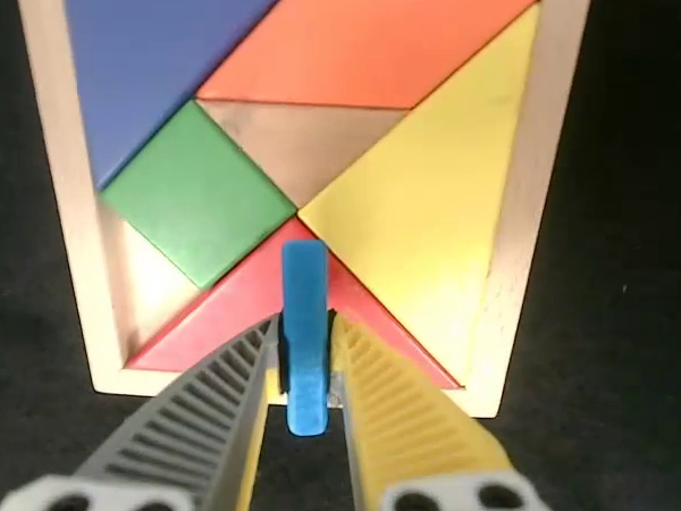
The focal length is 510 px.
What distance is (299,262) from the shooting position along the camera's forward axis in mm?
113

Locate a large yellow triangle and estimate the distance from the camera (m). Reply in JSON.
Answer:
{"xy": [422, 225], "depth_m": 0.134}

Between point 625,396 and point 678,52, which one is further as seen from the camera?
point 625,396

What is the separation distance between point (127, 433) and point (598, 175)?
0.387ft

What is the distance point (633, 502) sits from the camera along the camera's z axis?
17.3 cm

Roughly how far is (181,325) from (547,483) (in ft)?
0.414

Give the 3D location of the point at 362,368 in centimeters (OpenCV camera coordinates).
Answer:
(0.5, 2.4, 10.8)

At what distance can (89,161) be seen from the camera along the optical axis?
0.128 m

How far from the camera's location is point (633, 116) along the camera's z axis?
0.122m

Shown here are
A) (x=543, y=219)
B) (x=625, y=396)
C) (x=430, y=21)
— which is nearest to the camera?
(x=430, y=21)

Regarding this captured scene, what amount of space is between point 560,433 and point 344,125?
11.4 cm

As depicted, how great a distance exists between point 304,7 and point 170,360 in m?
0.105

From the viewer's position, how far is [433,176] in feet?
0.421

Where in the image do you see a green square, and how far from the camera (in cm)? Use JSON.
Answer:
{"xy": [195, 197], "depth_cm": 13.2}

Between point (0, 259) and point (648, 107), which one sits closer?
point (648, 107)

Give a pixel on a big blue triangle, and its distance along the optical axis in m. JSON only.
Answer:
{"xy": [140, 66], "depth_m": 0.118}

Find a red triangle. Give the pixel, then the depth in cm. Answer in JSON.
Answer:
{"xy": [224, 316], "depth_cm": 14.7}

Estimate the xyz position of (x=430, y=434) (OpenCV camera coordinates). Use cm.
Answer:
(1.5, 3.0, 8.9)

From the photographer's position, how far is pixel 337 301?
14.3 cm

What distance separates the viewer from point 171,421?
0.293 feet

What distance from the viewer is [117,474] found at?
0.253 ft

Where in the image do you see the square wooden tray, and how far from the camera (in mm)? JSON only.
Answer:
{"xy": [513, 245], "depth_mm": 135}
